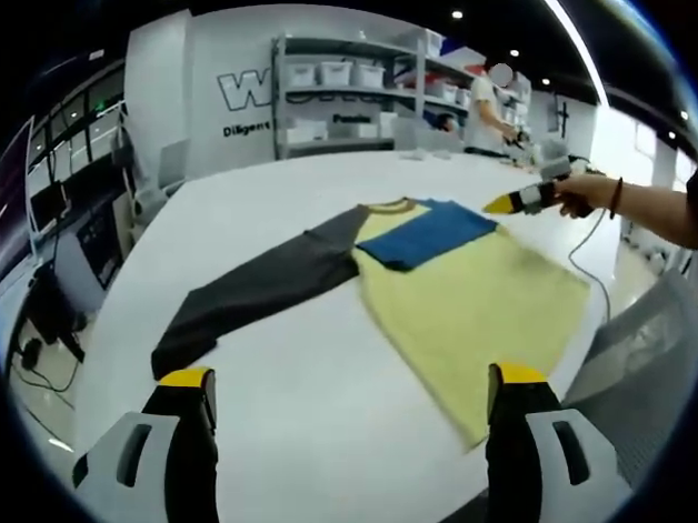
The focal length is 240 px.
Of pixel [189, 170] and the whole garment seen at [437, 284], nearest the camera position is the whole garment seen at [437, 284].
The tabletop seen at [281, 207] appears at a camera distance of 19.6 inches.
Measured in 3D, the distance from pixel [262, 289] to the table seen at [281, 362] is 4.1 inches.
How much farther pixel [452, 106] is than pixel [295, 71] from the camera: 29.4 inches.
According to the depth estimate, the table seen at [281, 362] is 7.7 inches from the camera.
